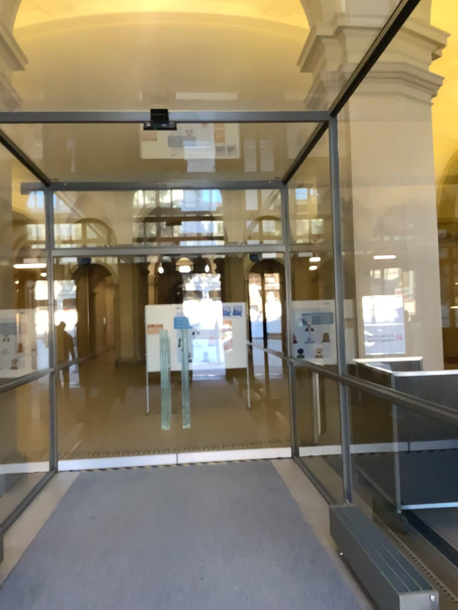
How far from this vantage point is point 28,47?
3.02 metres

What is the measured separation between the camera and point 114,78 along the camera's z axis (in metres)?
3.45

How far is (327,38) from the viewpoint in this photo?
3.06 metres

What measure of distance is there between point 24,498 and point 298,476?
253 cm

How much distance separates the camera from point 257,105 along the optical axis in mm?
3980

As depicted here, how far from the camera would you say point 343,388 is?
3959 mm

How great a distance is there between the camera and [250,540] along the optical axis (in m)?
3.62

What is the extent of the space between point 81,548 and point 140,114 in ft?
10.6

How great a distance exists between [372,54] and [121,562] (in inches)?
144

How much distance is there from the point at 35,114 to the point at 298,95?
2005 mm

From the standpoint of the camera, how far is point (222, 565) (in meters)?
3.30

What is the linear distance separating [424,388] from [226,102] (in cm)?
274

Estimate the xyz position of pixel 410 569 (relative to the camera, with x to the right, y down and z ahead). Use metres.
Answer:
(0.93, 1.39, 2.61)

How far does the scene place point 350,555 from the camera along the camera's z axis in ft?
9.86

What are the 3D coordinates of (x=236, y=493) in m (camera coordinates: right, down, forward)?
(0.07, 1.74, 4.55)

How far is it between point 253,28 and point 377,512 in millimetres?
3638

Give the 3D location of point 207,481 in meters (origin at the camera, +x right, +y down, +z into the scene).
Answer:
(-0.20, 1.75, 4.88)

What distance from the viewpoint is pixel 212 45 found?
3.05 metres
